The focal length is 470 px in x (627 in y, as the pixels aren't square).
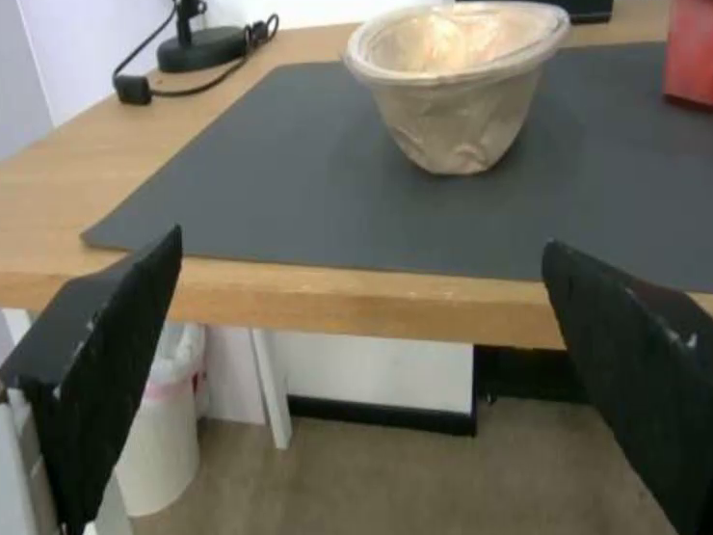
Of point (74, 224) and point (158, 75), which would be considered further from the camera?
point (158, 75)

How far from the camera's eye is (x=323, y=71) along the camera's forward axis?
0.574 metres

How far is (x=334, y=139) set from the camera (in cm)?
40.1

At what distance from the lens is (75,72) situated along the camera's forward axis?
93.8 centimetres

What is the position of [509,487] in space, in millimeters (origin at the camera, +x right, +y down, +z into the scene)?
(334, 361, 1053)

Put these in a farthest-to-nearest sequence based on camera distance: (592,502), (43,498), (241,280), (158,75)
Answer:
(592,502) → (158,75) → (241,280) → (43,498)

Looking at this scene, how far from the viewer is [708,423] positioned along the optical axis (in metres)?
0.078

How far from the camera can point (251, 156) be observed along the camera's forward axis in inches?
15.39

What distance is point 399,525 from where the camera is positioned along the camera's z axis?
1000 mm

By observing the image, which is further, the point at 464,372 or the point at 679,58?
the point at 464,372

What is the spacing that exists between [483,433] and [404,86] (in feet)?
3.339

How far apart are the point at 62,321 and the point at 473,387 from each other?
3.655 ft

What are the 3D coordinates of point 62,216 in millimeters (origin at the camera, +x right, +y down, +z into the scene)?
(-232, -30, 352)

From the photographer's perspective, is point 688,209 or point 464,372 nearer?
point 688,209

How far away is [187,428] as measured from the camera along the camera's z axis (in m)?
1.029

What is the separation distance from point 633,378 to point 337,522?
3.305 ft

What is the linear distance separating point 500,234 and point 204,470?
1.049m

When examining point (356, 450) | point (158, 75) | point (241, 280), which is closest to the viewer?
point (241, 280)

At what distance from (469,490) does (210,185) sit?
0.886m

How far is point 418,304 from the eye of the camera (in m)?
0.236

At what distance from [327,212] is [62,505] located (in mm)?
238

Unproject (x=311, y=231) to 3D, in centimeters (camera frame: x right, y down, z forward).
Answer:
(-2.8, -1.7, 29.1)

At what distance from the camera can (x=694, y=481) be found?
0.081 meters
